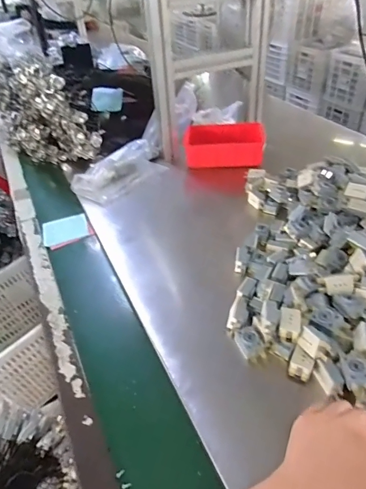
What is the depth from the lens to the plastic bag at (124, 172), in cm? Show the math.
Edges: (75, 194), (151, 149)
Physical span across the view ≈ 21.3 cm
Span in the image = √((151 - 75)² + (194 - 149)²) = 88 px
Focal length ≈ 370 px
Depth = focal length × physical span / span in the image = 370 × 21.3 / 88 = 89.6 cm
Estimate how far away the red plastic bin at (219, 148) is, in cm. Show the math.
Edges: (183, 146), (265, 144)
Physical span across the view ≈ 20.6 cm
Span in the image = √((265 - 183)² + (146 - 144)²) = 82 px
Depth = focal length × physical span / span in the image = 370 × 20.6 / 82 = 93.0 cm
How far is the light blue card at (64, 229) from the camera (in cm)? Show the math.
Edges: (42, 238), (88, 223)
Physical span across the view ≈ 10.2 cm
Span in the image = √((88 - 42)² + (238 - 223)²) = 48 px
Depth = focal length × physical span / span in the image = 370 × 10.2 / 48 = 78.6 cm
